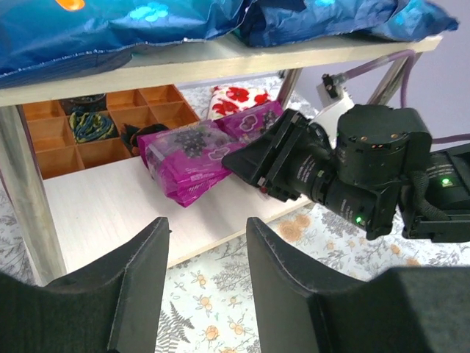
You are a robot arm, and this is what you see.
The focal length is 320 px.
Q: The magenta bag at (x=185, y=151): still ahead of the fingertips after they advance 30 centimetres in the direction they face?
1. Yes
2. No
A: 2.
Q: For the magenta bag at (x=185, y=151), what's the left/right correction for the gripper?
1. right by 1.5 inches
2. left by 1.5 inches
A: 2.
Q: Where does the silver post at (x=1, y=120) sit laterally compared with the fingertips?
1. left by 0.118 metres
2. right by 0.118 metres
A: 1.
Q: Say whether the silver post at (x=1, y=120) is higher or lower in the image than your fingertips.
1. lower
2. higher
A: 2.
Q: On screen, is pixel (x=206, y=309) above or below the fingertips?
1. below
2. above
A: 1.
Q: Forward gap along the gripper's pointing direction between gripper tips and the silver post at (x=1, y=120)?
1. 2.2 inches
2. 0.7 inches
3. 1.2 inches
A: 1.
